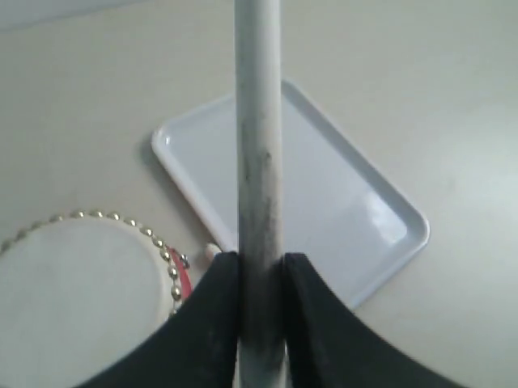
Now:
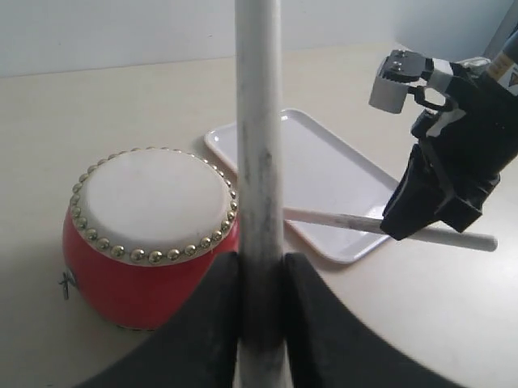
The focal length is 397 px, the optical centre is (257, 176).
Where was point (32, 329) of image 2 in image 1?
out of view
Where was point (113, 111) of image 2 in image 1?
[42, 98]
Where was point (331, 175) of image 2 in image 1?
[315, 186]
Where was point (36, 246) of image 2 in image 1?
out of view
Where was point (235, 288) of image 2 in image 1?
on the gripper
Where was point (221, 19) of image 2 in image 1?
out of view
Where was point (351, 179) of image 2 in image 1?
[341, 193]
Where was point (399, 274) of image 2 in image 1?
hidden
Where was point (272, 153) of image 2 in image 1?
moved
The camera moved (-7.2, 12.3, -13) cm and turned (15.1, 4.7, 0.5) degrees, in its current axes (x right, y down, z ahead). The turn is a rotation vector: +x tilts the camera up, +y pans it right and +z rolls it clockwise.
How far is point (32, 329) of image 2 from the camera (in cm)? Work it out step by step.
Same point in image 1: out of view, so can't triangulate
Depth ≈ 31.4 cm
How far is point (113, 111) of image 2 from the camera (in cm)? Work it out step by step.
Same point in image 1: (42, 98)
Lens distortion: small
Without the rotation = (42, 98) rotated by (-15.1, -4.7, -0.5) degrees = (2, 205)
Parallax in x = 2 − 113 = -111 px
Pixels from centre = 2 − 257 = -255 px
Depth = (focal length × move right − pixels from centre × move ahead) / parallax = (397 × (-7.2) − (-255) × (-13)) / (-111) = (-2858.4 − 3315) / (-111) = -6173.4 / (-111) = 55.6 cm
